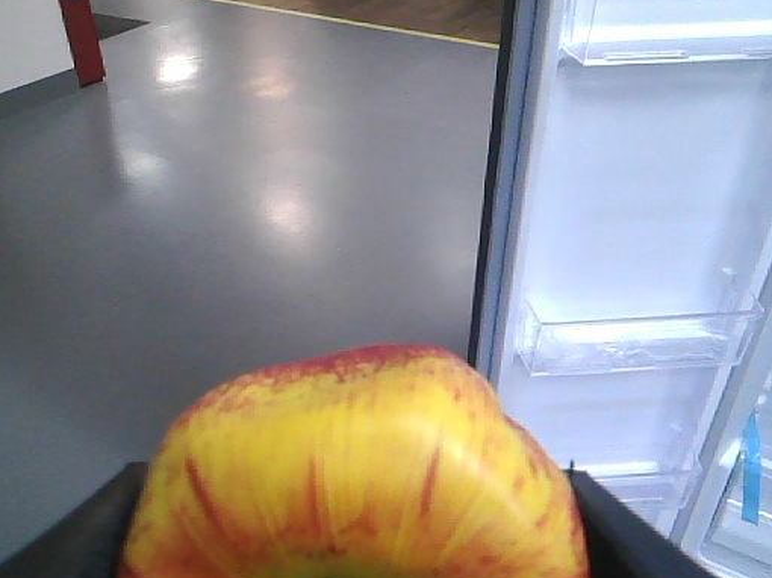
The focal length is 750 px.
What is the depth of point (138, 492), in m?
0.10
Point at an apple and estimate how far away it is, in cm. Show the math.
Pixel: (353, 546)
Edges: (129, 532), (582, 532)
Span in the image = 582 - 129 = 453 px
True span ≈ 5.6 cm
Distance = focal length * true span / span in the image = 750 * 5.6 / 453 = 9.3 cm
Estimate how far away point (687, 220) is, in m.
0.91
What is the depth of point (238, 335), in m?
2.17
